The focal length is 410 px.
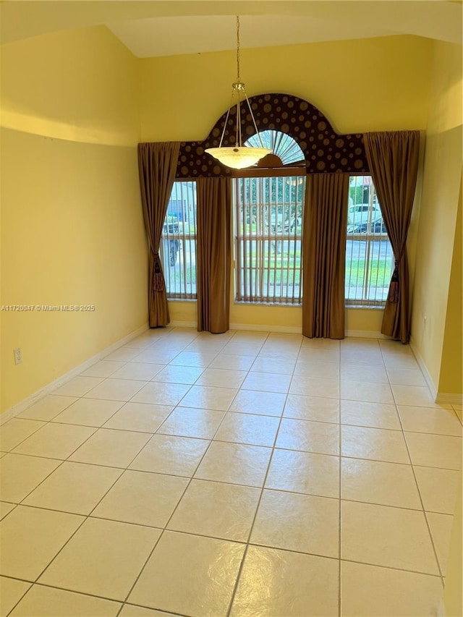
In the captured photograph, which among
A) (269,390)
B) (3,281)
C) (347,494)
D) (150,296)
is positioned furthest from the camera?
(150,296)

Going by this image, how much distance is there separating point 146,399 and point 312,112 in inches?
142

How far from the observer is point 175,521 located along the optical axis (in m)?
2.05

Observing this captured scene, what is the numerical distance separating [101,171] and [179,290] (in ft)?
6.18

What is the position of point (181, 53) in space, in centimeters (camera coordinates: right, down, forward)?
(-58, -300, 483)

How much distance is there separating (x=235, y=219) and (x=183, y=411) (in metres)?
2.83

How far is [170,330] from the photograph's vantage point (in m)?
5.48

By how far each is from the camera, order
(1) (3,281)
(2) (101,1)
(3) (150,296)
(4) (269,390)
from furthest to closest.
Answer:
(3) (150,296) > (4) (269,390) > (1) (3,281) > (2) (101,1)

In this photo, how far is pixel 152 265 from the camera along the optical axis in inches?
212

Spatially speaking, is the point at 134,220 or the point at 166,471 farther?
the point at 134,220

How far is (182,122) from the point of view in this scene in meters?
5.04

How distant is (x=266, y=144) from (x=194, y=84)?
1.13 m

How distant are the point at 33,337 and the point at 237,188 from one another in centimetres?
301

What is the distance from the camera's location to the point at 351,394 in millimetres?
3492

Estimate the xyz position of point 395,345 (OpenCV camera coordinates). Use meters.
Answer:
(1.90, 0.43, 4.77)

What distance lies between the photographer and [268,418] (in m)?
3.09

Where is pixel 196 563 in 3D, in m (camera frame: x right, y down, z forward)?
(-0.16, 1.13, 1.81)

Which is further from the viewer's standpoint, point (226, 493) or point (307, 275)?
point (307, 275)

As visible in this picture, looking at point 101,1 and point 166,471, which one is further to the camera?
point 166,471

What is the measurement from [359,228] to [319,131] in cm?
120

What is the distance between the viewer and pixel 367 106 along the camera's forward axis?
4555 mm

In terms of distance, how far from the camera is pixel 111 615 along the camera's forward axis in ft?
5.21

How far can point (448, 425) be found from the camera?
2973mm
